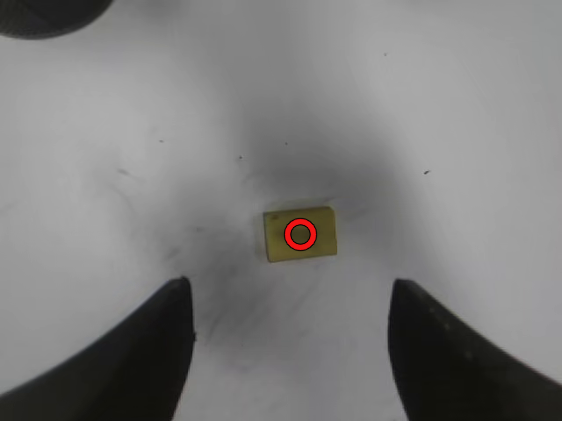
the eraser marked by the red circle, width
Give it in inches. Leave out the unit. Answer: 0.9
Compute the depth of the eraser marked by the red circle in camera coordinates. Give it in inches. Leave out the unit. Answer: 7.6
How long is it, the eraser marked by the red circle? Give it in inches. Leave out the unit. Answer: 1.3
